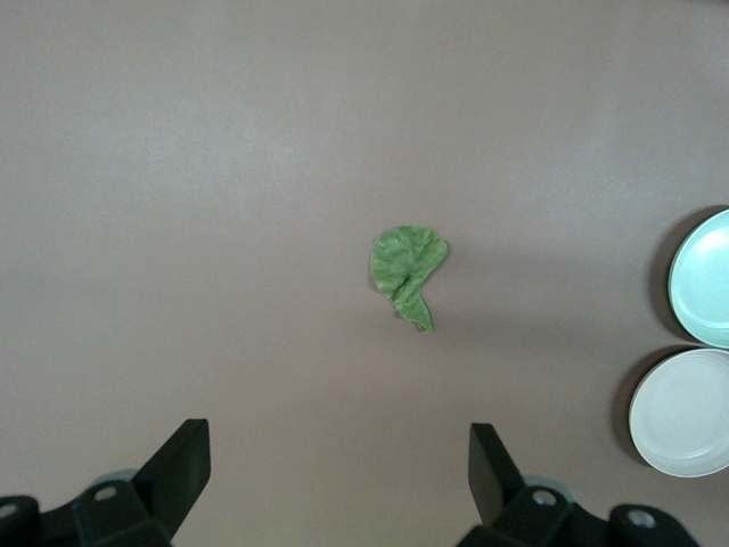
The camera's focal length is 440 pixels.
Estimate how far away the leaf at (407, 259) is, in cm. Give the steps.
Physical span ≈ 11.9 cm
Edge pixels: (398, 313), (414, 226)
Apparent span = √((414 - 398)² + (313 - 226)²) = 88 px
Depth = focal length × physical span / apparent span = 440 × 11.9 / 88 = 59.5 cm
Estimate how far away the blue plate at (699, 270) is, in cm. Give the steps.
Physical span ≈ 15.5 cm
Edge pixels: (698, 227), (698, 339)
Apparent span = 339 - 227 = 112 px
Depth = focal length × physical span / apparent span = 440 × 15.5 / 112 = 60.9 cm
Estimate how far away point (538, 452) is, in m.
0.66
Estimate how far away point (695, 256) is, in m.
0.60
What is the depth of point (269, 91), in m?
0.56
